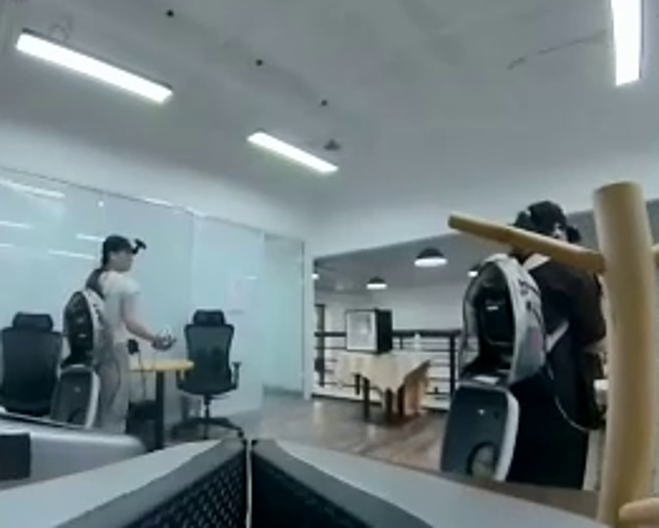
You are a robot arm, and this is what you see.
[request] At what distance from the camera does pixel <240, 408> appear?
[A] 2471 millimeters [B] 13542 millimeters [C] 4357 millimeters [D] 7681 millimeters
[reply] C
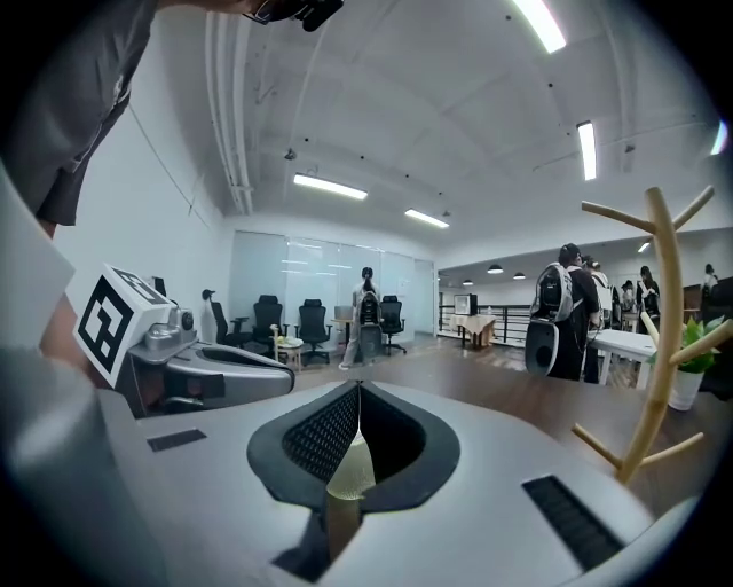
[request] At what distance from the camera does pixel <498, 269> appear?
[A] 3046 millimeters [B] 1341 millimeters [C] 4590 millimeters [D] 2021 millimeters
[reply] C
